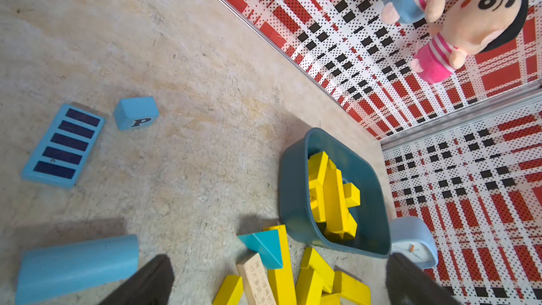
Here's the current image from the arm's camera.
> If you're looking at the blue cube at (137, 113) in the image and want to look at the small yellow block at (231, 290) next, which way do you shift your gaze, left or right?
Right.
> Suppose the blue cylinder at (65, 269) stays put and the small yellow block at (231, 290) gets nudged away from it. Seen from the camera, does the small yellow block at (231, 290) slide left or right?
Right.
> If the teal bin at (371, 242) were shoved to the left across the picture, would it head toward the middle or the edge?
The middle.
